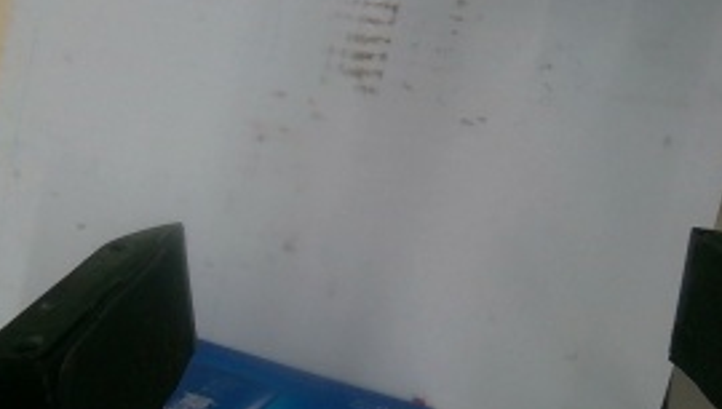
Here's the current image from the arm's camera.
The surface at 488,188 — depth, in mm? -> 376 mm
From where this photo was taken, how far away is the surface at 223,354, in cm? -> 39 cm
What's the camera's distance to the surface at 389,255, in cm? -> 39 cm
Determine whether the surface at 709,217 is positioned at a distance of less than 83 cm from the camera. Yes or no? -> yes
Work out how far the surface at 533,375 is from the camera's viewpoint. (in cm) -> 37 cm
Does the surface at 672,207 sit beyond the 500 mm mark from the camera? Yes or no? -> no
